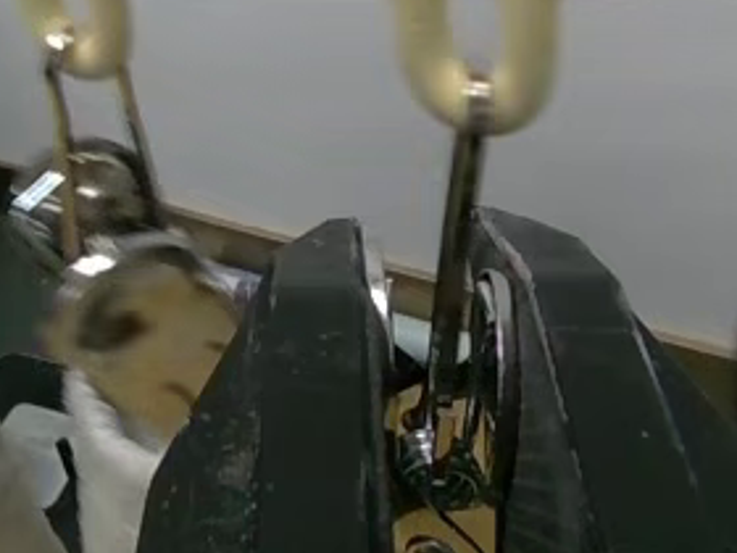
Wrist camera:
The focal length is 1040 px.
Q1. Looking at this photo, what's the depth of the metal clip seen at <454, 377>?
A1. About 9.4 cm

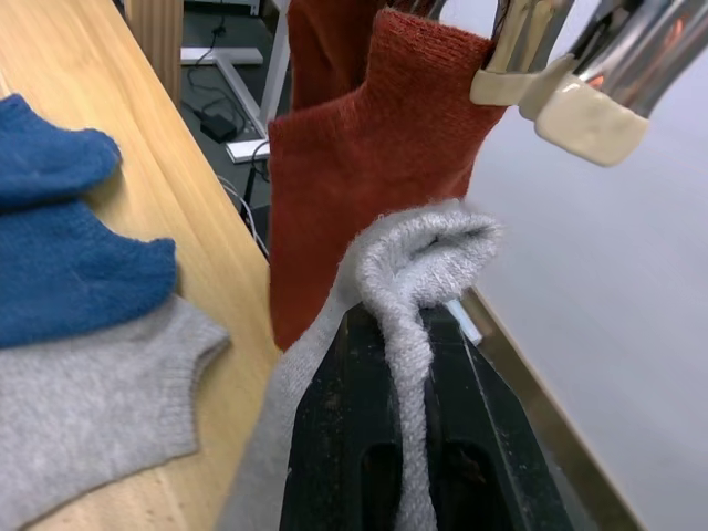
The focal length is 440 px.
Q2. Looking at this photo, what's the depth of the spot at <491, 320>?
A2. About 105.9 cm

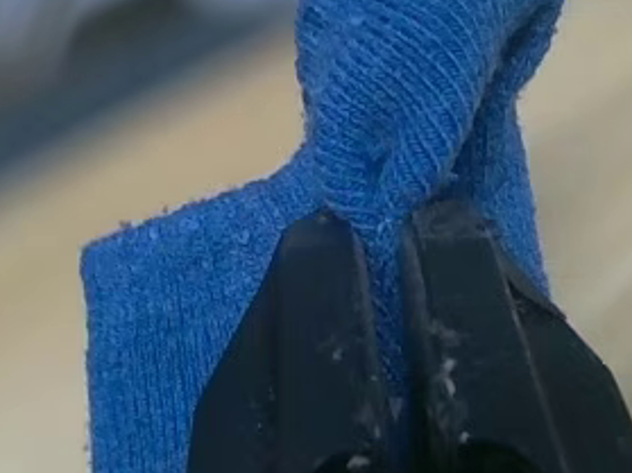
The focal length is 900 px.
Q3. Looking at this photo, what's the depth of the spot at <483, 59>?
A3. About 9.6 cm

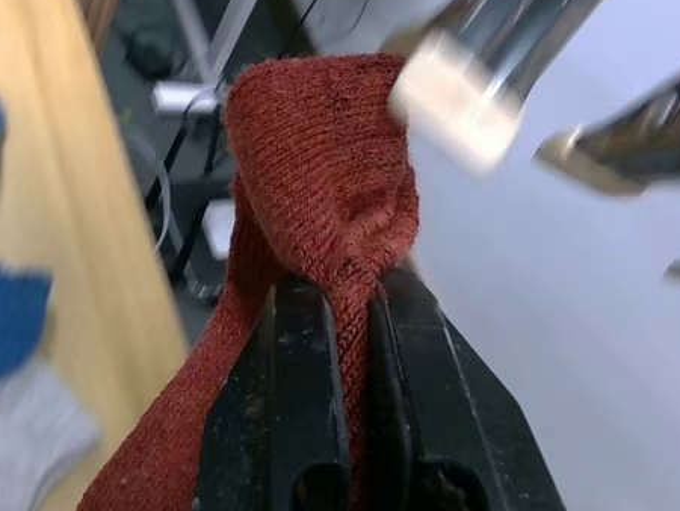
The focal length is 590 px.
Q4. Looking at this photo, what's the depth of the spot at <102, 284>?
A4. About 25.0 cm

